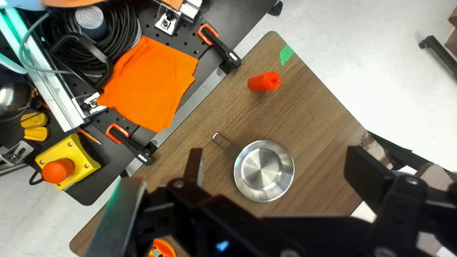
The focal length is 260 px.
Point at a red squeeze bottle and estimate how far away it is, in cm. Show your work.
Position in the image: (262, 81)
Opposite edges: (263, 73), (265, 91)
Size in the image = √((265 − 263)² + (91 − 73)²) = 18 px
Actual size ≈ 3.4 cm
Distance from the camera = focal length × actual size ÷ size in the image = 260 × 3.4 ÷ 18 = 49.1 cm
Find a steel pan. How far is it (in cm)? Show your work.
Position in the image: (263, 171)
Opposite edges: (233, 172), (283, 147)
Size in the image = √((283 − 233)² + (172 − 147)²) = 56 px
Actual size ≈ 12.4 cm
Distance from the camera = focal length × actual size ÷ size in the image = 260 × 12.4 ÷ 56 = 57.6 cm
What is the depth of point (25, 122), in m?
0.475
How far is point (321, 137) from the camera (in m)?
0.612
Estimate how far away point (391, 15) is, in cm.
140.7
